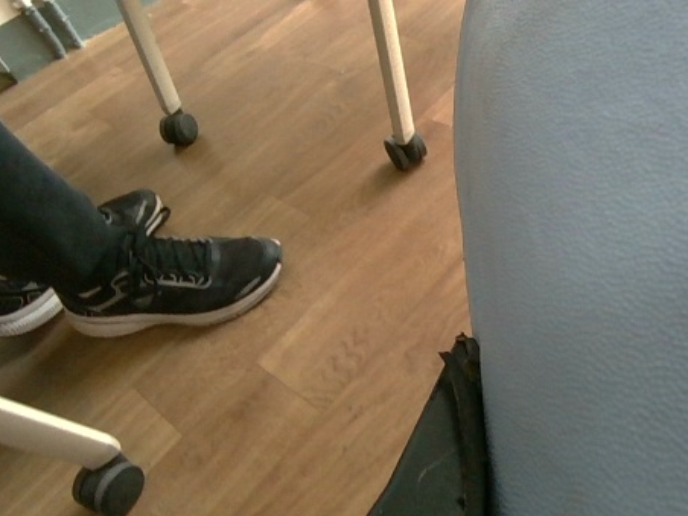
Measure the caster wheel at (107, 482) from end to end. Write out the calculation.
Physical size: about 5.6 cm
Endpoints: (82, 470), (137, 497)
Size in pixels = sqrt((137 - 82)^2 + (497 - 470)^2) = 61 px
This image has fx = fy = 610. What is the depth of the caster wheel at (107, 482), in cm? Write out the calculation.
Depth = focal length * physical size / size in pixels = 610 * 5.6 / 61 = 56.0 cm
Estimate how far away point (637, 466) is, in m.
0.064
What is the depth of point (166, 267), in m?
0.683
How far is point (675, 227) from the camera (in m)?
0.061
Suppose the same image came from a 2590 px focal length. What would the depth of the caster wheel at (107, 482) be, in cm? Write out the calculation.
Depth = focal length * physical size / size in pixels = 2590 * 5.6 / 61 = 237.8 cm
